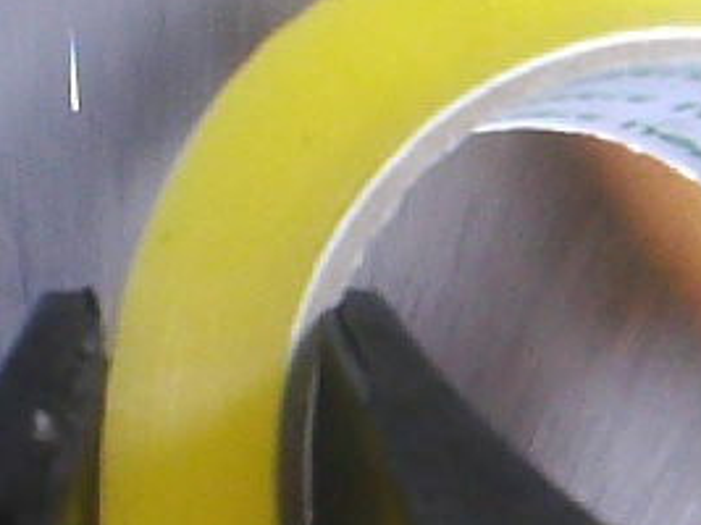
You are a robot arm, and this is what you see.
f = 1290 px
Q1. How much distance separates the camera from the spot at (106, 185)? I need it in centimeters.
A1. 26.4

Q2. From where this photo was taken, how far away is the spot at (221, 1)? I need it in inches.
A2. 11.0

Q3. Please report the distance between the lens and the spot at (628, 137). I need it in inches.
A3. 6.3

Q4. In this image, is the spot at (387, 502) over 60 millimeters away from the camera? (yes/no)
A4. yes

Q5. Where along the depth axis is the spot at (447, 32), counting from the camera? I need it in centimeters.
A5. 11.1

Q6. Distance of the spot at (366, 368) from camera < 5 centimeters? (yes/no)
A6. no

